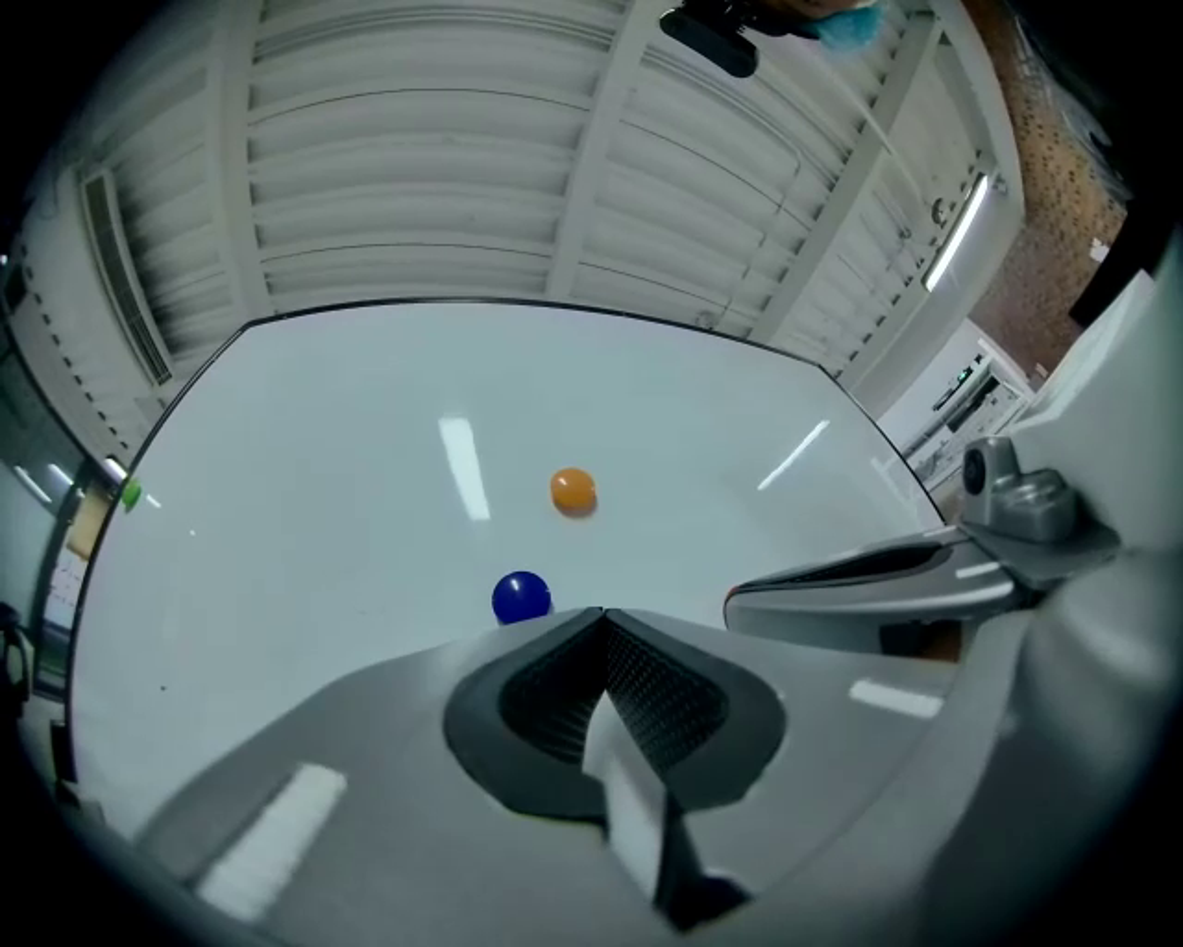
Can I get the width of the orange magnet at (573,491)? Something like 2.9 cm.
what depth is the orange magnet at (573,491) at Approximately 17.0 cm.
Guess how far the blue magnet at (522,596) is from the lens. The depth is 12.4 cm.
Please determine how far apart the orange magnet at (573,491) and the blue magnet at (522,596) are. approx 7.0 cm
